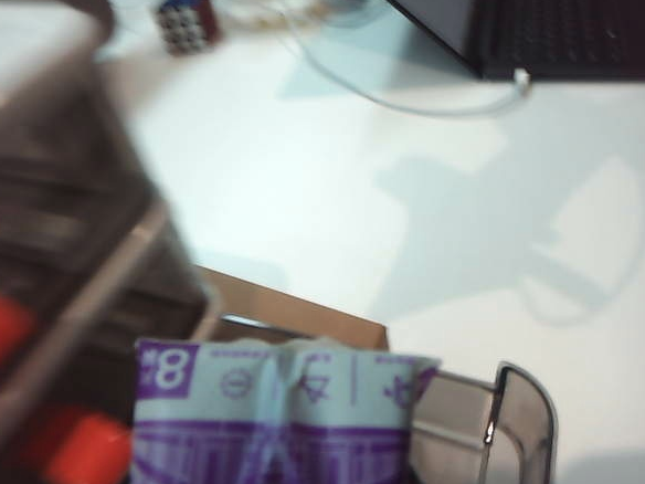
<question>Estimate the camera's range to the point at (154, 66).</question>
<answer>Approximately 62.9 centimetres.</answer>
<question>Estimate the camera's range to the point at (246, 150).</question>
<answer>Approximately 48.2 centimetres.</answer>
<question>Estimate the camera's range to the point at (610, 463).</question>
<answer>Approximately 25.1 centimetres.</answer>
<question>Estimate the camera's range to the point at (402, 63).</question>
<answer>Approximately 55.0 centimetres.</answer>
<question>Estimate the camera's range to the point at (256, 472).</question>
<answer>Approximately 7.2 centimetres.</answer>
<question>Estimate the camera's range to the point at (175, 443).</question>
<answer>Approximately 7.2 centimetres.</answer>
